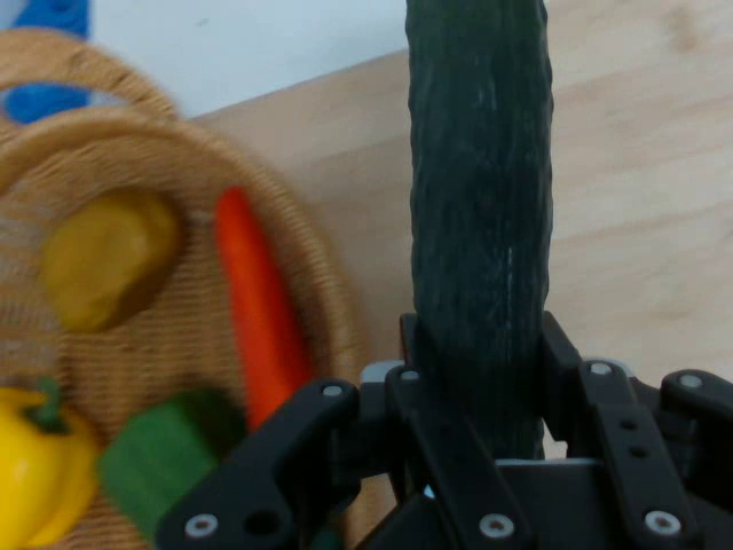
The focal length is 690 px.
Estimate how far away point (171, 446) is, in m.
0.322
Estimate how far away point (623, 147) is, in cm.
34.4
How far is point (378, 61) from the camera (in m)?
0.384
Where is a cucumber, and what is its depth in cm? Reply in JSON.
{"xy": [481, 207], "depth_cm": 16.0}
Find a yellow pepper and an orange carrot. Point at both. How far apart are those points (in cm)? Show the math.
Yellow pepper: at (36, 470), depth: about 35.3 cm
Orange carrot: at (258, 305), depth: about 34.2 cm
Offset across the image: about 14.1 cm
Depth offset = 35.3 - 34.2 = 1.1 cm
Distance = sqrt(offset across the image^2 + depth offset^2) = sqrt(14.1^2 + 1.1^2) = 14.1 cm
